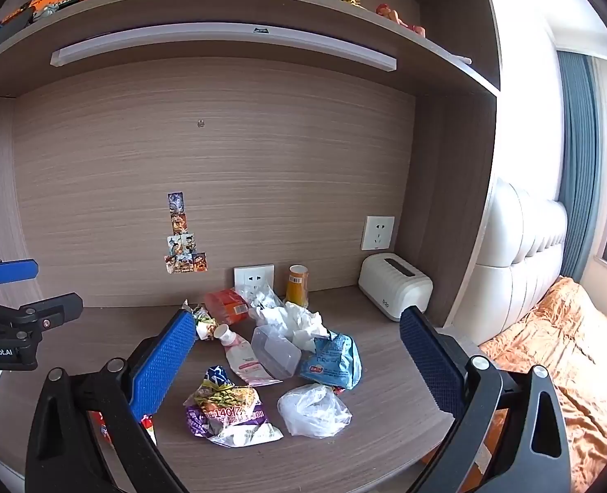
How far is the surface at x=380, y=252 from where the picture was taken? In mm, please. about 626mm
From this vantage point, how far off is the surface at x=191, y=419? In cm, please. about 22.5cm
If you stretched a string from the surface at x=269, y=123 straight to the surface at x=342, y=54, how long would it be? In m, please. about 0.193m
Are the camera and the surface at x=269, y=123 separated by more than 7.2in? yes
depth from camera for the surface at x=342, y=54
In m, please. about 0.270m
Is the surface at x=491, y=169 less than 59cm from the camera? yes
